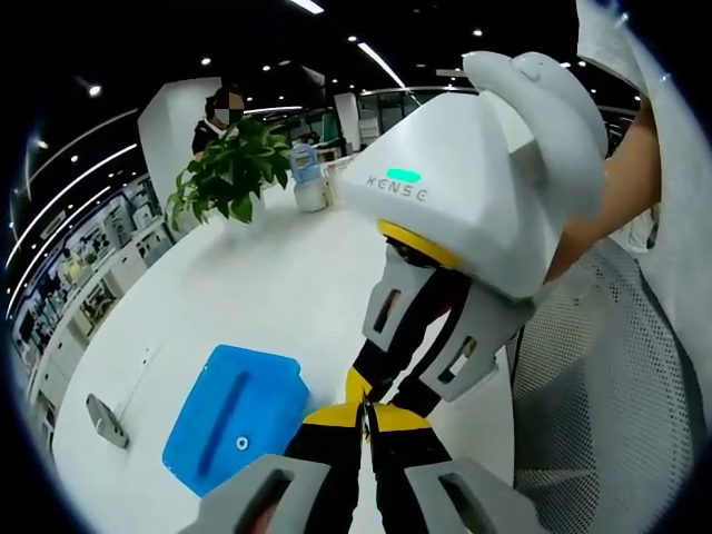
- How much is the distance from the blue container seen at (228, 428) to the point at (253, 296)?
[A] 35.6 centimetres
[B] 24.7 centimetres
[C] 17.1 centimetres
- B
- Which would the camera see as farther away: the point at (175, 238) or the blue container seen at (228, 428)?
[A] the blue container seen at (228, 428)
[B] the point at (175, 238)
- B
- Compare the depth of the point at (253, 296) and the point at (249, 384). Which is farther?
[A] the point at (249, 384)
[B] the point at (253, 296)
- B
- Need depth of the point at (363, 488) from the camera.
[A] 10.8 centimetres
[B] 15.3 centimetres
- B
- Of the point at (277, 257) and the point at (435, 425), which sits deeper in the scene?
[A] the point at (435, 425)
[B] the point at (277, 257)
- B
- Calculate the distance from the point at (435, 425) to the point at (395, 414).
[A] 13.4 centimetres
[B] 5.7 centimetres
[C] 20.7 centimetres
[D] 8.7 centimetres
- A
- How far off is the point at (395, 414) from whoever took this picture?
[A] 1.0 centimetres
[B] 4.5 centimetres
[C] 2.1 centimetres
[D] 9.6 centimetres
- D
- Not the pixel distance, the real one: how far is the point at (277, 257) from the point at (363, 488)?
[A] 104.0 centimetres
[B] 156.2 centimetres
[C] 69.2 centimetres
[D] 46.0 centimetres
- D
